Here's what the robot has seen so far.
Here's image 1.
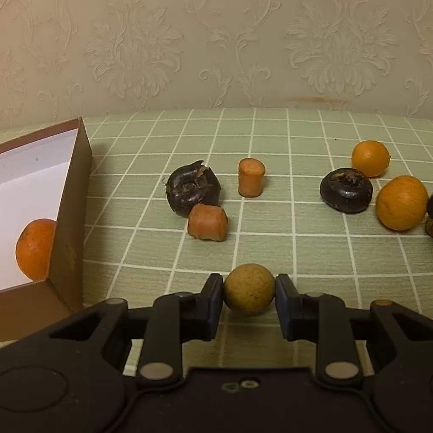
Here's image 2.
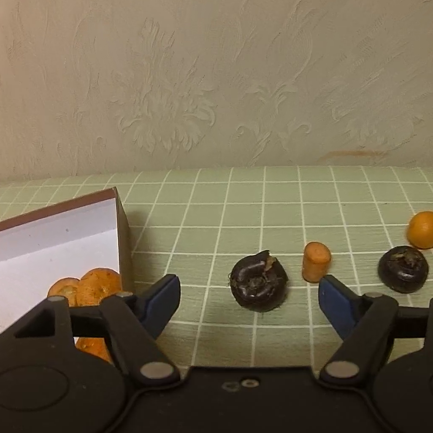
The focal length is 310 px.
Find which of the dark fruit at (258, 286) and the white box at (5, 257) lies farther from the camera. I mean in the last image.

The white box

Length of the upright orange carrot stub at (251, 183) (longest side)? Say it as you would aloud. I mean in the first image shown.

Thirty millimetres

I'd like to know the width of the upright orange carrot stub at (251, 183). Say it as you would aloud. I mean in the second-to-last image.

Nineteen millimetres

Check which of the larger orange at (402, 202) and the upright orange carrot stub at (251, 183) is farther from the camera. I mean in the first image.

The upright orange carrot stub

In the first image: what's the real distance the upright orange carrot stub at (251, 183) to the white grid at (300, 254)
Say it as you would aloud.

Sixty-seven millimetres

